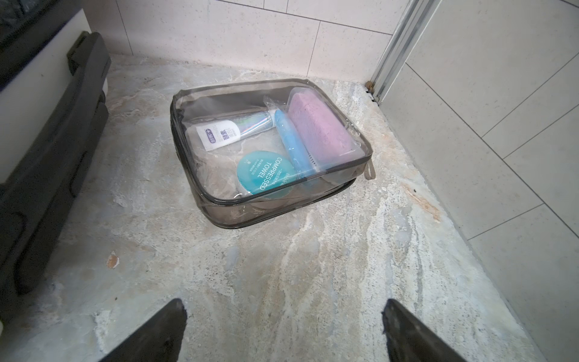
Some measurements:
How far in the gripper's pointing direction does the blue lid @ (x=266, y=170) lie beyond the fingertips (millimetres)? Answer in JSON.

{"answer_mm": 136}

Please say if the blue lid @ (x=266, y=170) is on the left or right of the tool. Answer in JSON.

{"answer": "left"}

